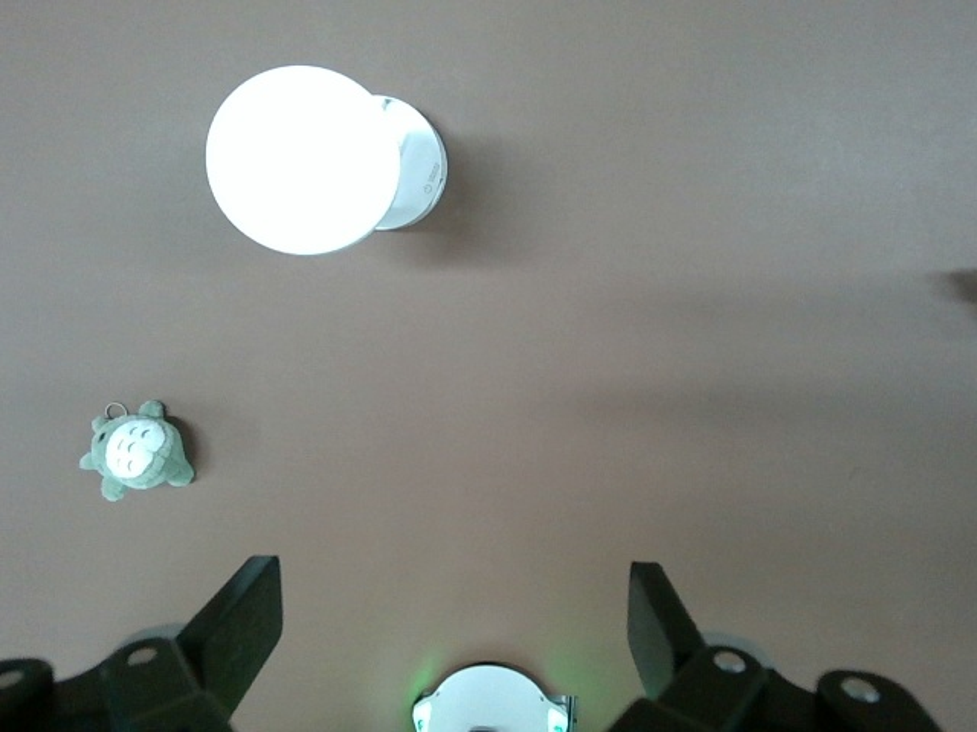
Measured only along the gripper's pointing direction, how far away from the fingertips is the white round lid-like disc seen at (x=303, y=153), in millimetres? 206
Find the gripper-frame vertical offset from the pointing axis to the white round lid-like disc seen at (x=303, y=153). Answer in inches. up by 7
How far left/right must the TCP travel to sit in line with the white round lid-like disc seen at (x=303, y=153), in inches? left by 4
